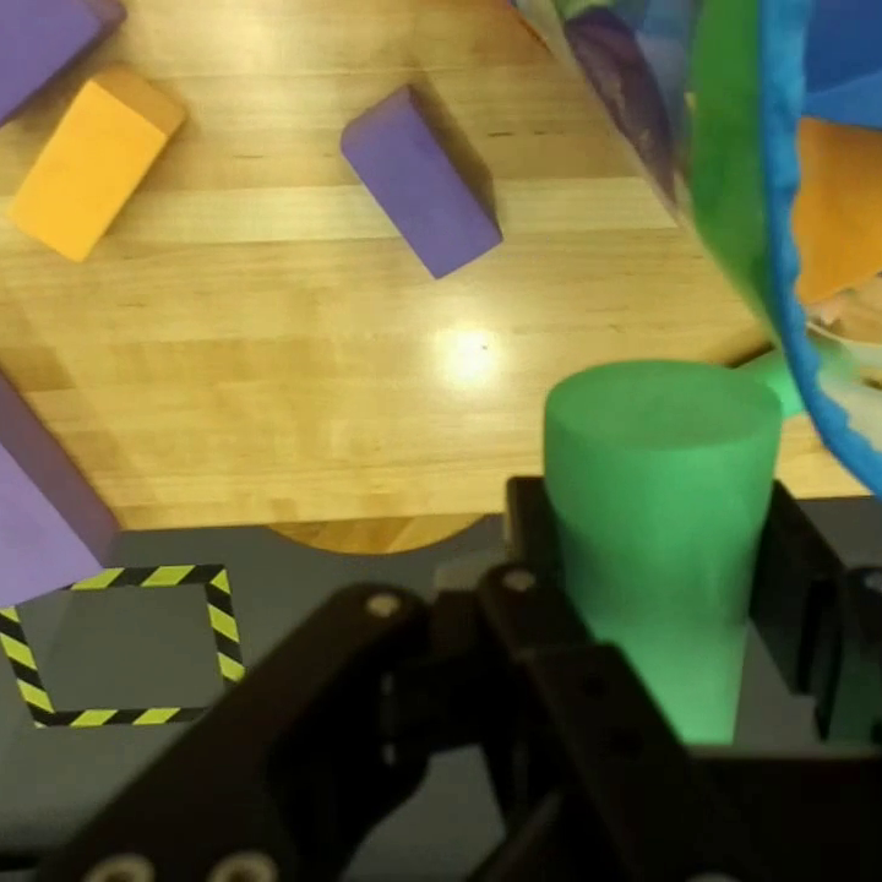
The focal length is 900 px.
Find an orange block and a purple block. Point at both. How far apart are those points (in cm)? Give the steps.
Orange block: at (120, 124), depth ≈ 37.3 cm
Purple block: at (392, 148), depth ≈ 38.6 cm
Gap in the image plane ≈ 11.1 cm
Depth gap = 38.6 − 37.3 = 1.3 cm
Distance = √(gap in the image plane² + depth gap²) = √(11.1² + 1.3²) = 11.2 cm
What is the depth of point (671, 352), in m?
0.492
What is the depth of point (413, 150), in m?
0.387
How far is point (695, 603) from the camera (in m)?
0.142
